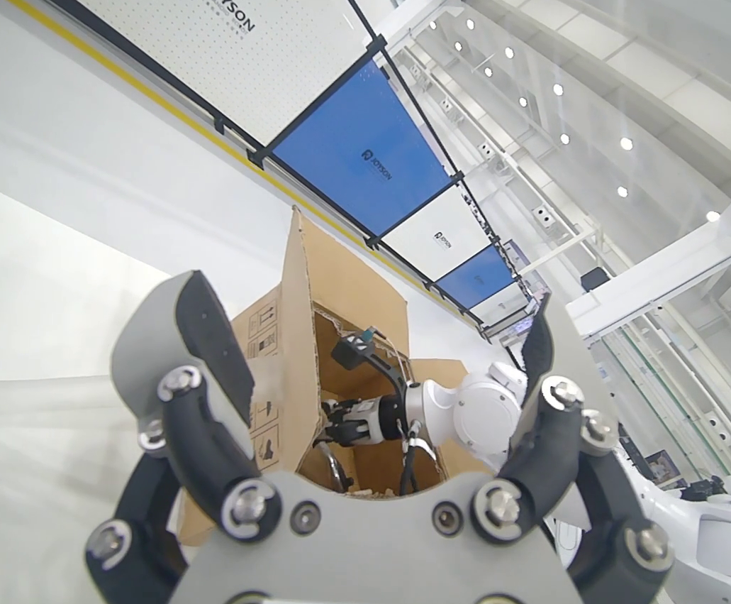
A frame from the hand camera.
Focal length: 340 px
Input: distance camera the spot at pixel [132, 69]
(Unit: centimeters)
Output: 168.4 cm, roughly.
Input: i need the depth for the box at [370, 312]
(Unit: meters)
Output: 0.565 m from the camera.
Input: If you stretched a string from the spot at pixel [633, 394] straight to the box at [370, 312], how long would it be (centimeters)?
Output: Best guess: 751.6 cm.
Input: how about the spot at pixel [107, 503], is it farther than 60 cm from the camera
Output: No.
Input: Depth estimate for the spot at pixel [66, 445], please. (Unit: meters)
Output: The camera is 0.305 m from the spot at pixel [66, 445].
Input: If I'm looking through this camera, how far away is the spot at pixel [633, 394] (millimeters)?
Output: Maybe 5999 mm.
